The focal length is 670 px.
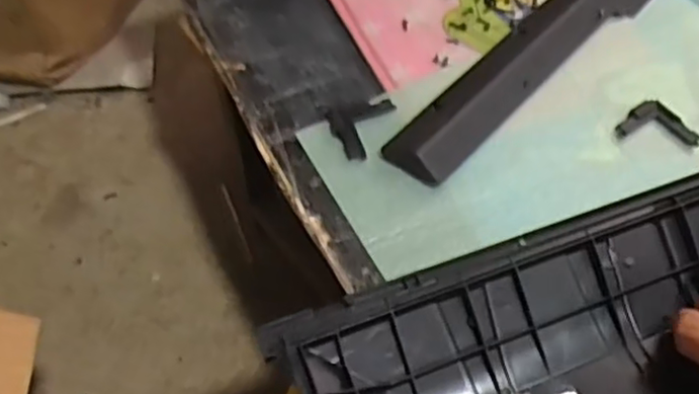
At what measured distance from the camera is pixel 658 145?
17.47 inches

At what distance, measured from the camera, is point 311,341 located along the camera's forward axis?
1.077 ft

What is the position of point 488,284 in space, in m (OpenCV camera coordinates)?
(0.075, 0.047, 0.361)

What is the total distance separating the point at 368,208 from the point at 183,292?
35.1cm

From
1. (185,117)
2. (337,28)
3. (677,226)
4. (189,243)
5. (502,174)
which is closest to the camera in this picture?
(677,226)

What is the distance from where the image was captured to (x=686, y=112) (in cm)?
46.0

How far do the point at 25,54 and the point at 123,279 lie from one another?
298 millimetres

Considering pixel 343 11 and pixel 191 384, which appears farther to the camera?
pixel 191 384

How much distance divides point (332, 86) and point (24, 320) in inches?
9.87

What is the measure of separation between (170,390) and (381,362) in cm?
37.1

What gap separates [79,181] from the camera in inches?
31.42

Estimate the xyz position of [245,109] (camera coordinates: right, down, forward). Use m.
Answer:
(-0.072, -0.061, 0.474)

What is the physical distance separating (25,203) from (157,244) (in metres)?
0.161

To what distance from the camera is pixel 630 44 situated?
499mm

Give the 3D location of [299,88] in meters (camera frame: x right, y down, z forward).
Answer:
(-0.035, -0.078, 0.487)

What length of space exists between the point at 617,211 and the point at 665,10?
0.234 m

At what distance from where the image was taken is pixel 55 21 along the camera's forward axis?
800 mm

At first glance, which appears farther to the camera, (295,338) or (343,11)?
(343,11)

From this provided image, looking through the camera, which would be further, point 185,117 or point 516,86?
point 185,117

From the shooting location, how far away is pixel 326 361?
0.336 m

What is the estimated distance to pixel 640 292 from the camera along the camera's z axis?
14.72 inches

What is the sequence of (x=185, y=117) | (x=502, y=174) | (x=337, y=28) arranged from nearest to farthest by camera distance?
(x=502, y=174), (x=337, y=28), (x=185, y=117)

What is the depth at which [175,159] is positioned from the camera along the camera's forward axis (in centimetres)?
80.1
